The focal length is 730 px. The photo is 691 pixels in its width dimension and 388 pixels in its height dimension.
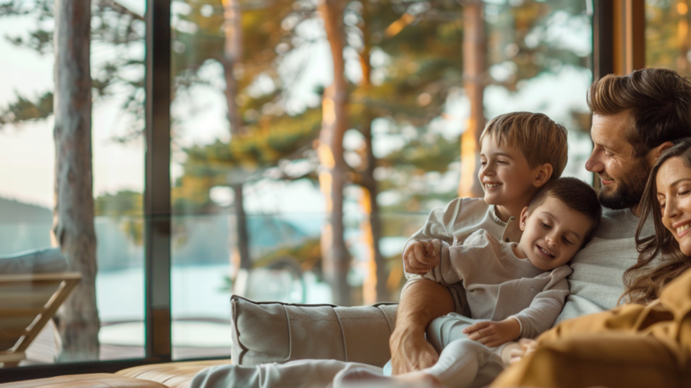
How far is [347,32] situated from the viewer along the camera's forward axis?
11.0 metres

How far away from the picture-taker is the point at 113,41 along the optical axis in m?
3.69

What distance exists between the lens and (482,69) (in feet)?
36.4

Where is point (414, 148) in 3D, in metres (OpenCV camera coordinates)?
(1.09, -0.72, 11.43)

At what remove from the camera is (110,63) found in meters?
3.66

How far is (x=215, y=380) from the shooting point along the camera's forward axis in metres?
1.31

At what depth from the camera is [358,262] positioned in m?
10.4

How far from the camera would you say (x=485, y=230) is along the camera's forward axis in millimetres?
1942

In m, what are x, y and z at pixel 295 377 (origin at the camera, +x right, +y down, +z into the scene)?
(-0.09, 0.33, 1.31)

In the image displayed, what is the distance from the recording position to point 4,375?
9.39 feet

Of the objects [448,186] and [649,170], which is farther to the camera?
[448,186]

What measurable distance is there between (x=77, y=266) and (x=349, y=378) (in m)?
2.43

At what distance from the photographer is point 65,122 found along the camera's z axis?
346 cm

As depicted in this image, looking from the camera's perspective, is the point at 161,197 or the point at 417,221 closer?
the point at 161,197

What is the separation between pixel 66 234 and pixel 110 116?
603 mm

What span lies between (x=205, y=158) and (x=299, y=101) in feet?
5.92

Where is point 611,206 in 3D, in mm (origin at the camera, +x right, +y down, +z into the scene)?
(712, 34, 1937)

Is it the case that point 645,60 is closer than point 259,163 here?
Yes

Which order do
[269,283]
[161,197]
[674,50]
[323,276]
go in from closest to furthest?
[161,197], [674,50], [269,283], [323,276]

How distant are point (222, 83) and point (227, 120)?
1.79 feet

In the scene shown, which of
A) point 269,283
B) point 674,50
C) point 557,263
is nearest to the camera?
point 557,263

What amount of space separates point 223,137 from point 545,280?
28.3 ft

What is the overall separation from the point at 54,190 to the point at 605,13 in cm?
289
